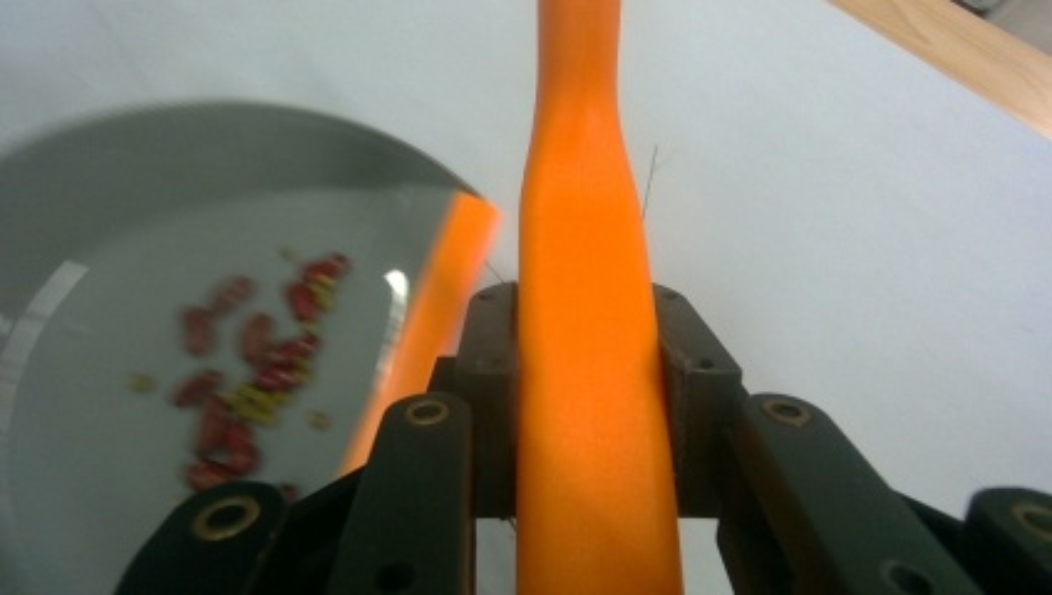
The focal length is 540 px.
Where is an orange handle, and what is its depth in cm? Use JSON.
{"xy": [596, 497], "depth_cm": 7.3}
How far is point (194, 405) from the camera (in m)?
0.162
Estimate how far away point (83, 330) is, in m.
0.171
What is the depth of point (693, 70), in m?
0.240
